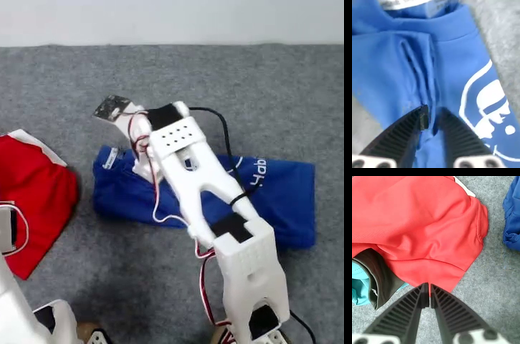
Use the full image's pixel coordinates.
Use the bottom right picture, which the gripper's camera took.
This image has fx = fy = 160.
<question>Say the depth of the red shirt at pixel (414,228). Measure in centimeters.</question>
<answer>19</answer>
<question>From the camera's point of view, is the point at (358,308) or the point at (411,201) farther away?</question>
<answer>point at (358,308)</answer>
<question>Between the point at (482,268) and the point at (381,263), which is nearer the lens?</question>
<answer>point at (381,263)</answer>
